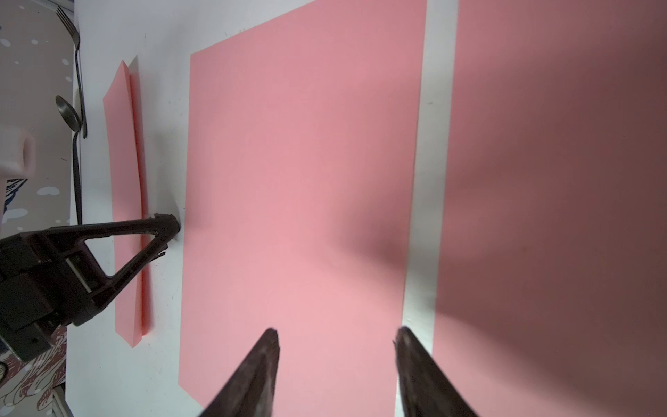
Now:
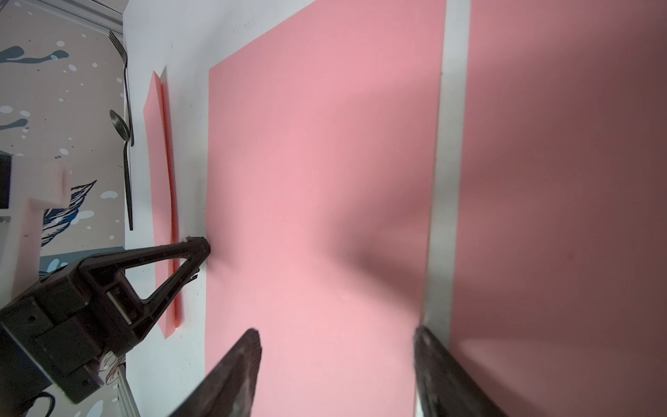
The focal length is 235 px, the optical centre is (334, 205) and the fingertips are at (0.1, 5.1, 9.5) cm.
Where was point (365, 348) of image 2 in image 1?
[356, 340]
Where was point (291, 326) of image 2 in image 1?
[282, 322]
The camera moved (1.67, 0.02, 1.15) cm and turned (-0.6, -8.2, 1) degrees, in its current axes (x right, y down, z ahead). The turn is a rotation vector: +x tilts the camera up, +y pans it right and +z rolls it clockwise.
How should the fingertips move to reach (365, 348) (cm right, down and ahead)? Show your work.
Match in image 1: (356, 340)
Lens distortion: small
With the camera's turn undone = (356, 340) rotated by (0.6, 8.2, -1) degrees = (393, 339)
Parallax in x = 393 − 365 = 28 px
Pixels from centre = 393 − 334 = 59 px
Depth = (focal length × move right − pixels from centre × move ahead) ÷ parallax = (235 × 1.67 − 59 × 1.15) ÷ 28 = (392.45 − 67.85) ÷ 28 = 324.6 ÷ 28 = 11.6 cm
Right of the camera ≈ 1.5 cm
Down from the camera ≈ 6.6 cm
Offset = (right, down, depth) − fingertips = (1.5, 6.6, 11.6) − (0.1, 5.1, 9.5) = (1.4, 1.5, 2.1) cm
Between the fingers? no
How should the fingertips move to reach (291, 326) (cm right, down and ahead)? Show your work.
Match in image 1: (282, 322)
Lens distortion: small
With the camera's turn undone = (282, 322) rotated by (0.6, 8.2, -1) degrees = (319, 317)
Parallax in x = 319 − 291 = 28 px
Pixels from centre = 319 − 334 = -15 px
Depth = (focal length × move right − pixels from centre × move ahead) ÷ parallax = (235 × 1.67 − (-15) × 1.15) ÷ 28 = (392.45 − (-17.25)) ÷ 28 = 409.7 ÷ 28 = 14.6 cm
Right of the camera ≈ -2.7 cm
Down from the camera ≈ 7.0 cm
Offset = (right, down, depth) − fingertips = (-2.7, 7.0, 14.6) − (0.1, 5.1, 9.5) = (-2.8, 1.9, 5.1) cm
Between the fingers? no
